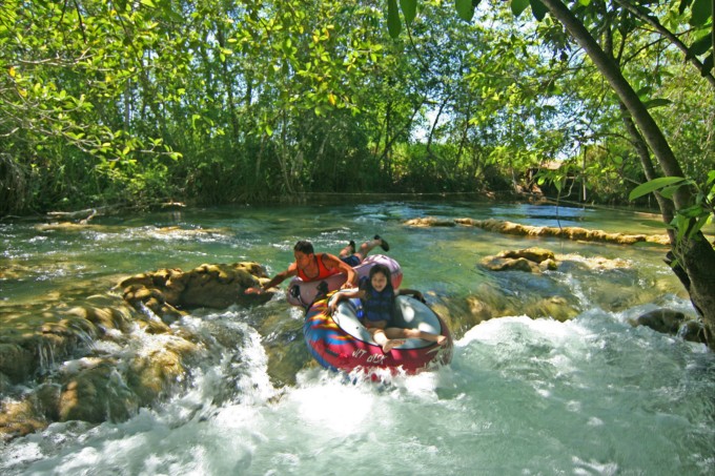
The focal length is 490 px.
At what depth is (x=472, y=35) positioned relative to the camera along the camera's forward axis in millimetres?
18734

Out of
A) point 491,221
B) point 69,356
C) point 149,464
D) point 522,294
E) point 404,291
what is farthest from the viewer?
point 491,221

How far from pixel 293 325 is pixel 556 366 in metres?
2.78

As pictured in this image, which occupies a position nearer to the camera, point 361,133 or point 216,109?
point 216,109

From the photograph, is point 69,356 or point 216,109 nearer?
point 69,356

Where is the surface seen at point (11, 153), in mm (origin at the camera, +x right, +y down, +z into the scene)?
(-6788, -1648, 9523)

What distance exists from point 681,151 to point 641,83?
5.24 m

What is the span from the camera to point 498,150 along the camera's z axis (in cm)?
430

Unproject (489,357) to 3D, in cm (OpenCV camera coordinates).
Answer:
(136, 123, 501)

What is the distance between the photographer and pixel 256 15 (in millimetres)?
3734

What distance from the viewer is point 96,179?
11.7m

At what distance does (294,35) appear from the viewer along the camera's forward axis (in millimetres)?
4035

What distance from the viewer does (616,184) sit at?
4055mm

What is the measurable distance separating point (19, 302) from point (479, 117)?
5.14 m

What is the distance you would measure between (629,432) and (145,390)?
3757 millimetres

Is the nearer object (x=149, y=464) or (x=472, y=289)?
(x=149, y=464)

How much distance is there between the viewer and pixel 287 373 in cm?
455

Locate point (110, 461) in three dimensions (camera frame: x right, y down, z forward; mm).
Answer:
(-1605, 1458, 3164)

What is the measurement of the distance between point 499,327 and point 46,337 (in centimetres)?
460

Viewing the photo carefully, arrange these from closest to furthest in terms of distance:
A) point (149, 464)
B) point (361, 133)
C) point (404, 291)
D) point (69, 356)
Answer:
point (149, 464) → point (69, 356) → point (404, 291) → point (361, 133)

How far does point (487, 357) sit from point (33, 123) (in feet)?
17.7

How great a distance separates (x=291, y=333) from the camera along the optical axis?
5215mm

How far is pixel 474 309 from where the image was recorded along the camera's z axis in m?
6.19
